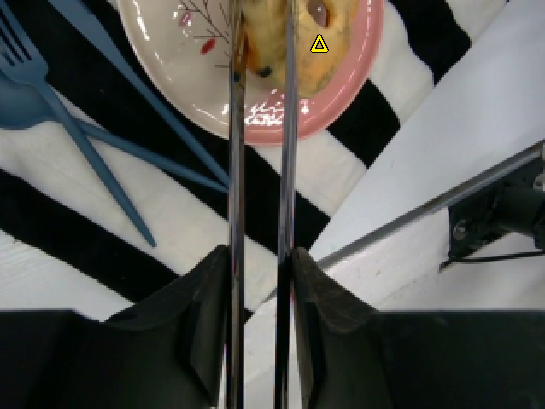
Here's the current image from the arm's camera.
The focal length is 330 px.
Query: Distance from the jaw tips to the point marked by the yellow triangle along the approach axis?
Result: around 126 millimetres
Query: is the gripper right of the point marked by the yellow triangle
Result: no
